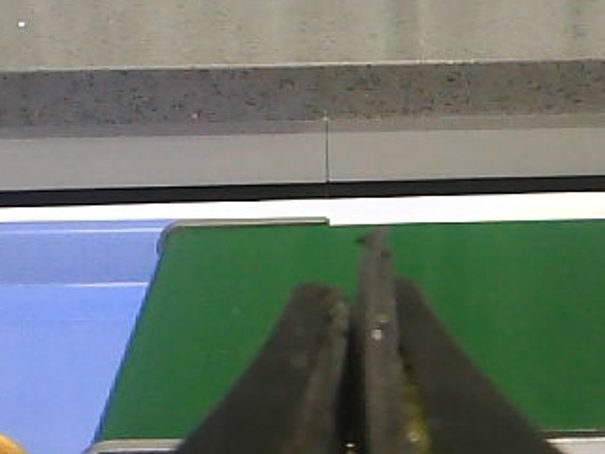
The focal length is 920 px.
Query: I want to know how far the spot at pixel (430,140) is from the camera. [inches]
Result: 23.8 inches from the camera.
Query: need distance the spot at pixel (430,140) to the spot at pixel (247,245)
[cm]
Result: It's about 21.8 centimetres.
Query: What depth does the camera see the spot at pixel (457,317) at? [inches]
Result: The depth is 14.6 inches.
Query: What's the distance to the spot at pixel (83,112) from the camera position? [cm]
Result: The spot at pixel (83,112) sits about 60.0 centimetres away.
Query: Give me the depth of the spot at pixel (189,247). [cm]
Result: Around 42.7 centimetres.
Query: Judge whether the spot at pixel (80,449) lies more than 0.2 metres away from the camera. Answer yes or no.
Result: yes
